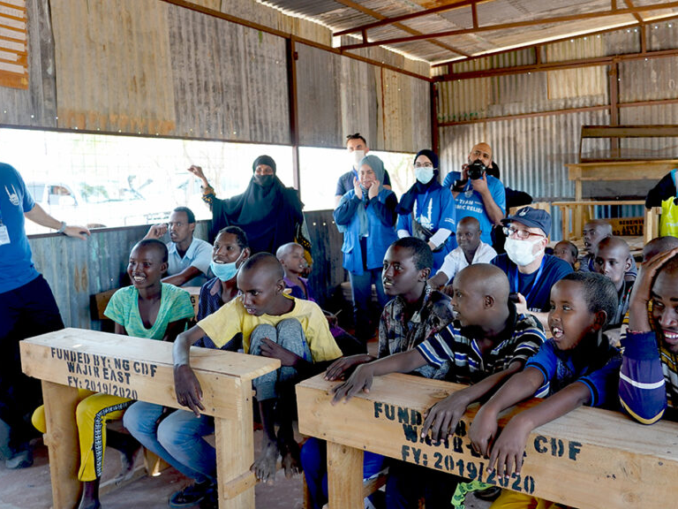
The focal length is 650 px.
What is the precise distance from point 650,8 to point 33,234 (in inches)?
254

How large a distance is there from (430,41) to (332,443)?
8.38m

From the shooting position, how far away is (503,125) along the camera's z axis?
11.0 m

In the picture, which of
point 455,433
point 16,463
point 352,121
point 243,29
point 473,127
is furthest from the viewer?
point 473,127

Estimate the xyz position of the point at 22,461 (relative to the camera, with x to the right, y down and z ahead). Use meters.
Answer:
(-1.89, 1.24, 4.01)

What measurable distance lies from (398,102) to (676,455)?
360 inches

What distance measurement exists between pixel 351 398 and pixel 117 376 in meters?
1.24

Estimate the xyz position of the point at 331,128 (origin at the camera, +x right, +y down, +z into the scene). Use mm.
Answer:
(-91, -1618, 8331)

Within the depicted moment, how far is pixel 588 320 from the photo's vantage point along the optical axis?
204 centimetres

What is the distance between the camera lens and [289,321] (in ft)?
9.11

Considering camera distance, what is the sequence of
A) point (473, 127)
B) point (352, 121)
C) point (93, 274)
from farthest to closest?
point (473, 127)
point (352, 121)
point (93, 274)

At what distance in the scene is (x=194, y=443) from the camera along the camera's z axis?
116 inches

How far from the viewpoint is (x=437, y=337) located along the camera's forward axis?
2.37m

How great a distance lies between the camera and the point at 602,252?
3.20 meters

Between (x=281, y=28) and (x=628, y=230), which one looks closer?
(x=281, y=28)

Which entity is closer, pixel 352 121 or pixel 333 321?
pixel 333 321

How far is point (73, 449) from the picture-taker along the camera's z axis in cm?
320

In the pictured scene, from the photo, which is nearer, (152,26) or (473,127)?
(152,26)

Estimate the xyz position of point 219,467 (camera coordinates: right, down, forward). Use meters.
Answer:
(-0.45, 0.81, 2.50)

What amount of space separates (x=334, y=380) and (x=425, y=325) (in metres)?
0.60

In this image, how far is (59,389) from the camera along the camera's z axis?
3173mm

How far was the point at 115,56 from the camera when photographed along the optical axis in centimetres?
547

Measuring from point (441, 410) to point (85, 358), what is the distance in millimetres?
1790
